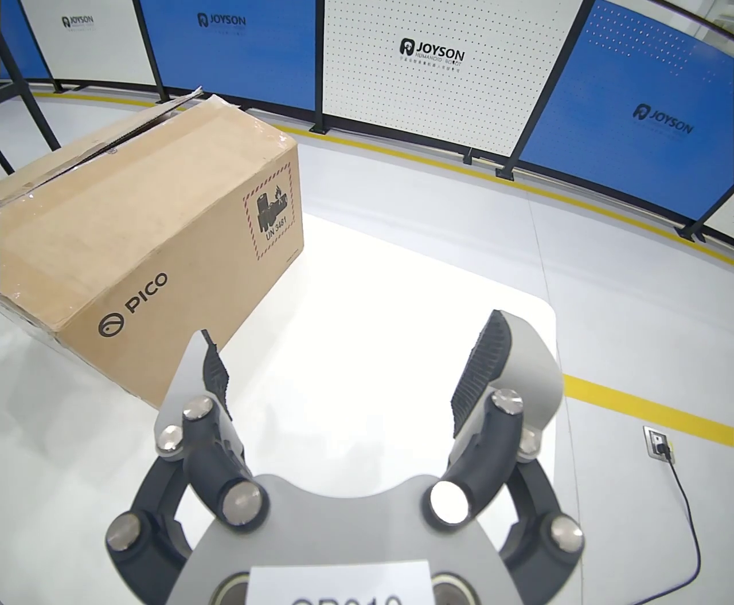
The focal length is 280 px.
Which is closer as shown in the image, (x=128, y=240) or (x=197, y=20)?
(x=128, y=240)

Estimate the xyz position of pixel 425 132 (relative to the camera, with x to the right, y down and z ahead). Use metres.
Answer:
(0.516, -1.252, 2.074)

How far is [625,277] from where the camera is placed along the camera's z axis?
4.565 ft

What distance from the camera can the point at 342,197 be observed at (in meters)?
1.591

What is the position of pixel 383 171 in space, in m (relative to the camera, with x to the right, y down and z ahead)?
(0.169, -0.837, 1.840)

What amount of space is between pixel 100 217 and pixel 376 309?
0.303m

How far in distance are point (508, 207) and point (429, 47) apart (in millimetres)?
1156

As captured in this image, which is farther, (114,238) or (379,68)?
(379,68)

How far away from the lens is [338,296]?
400 mm

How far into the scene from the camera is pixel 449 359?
13.90 inches

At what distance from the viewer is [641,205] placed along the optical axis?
1911 millimetres

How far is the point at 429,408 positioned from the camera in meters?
0.314

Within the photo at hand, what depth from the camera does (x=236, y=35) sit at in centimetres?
184.3

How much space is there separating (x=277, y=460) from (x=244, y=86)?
271.1 centimetres

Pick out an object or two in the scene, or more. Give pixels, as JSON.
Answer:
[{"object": "socket", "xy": [655, 442]}]

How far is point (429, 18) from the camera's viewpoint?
1.581 meters

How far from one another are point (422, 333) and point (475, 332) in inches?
3.04

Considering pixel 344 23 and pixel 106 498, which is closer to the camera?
pixel 106 498
